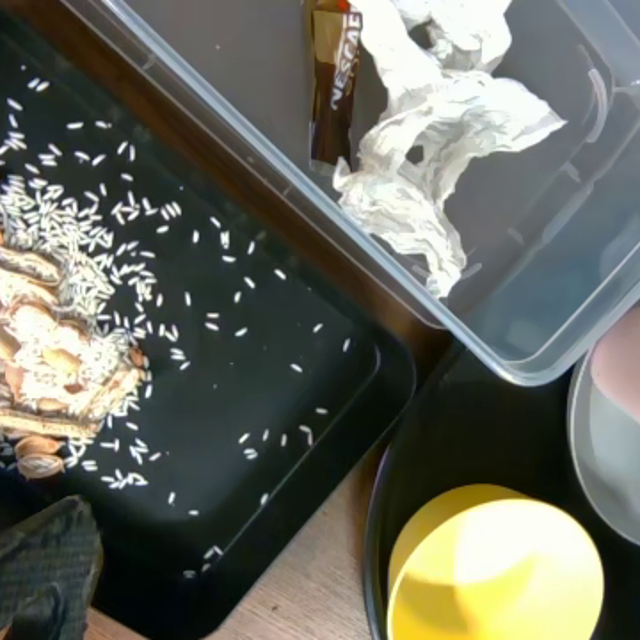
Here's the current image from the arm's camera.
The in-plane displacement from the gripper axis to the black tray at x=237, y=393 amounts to 3 in to the left and 4 in down.
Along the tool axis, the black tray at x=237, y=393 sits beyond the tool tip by 7 in.
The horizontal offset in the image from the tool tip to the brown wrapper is 1 in to the left.
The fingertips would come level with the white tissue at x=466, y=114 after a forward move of 9 in.
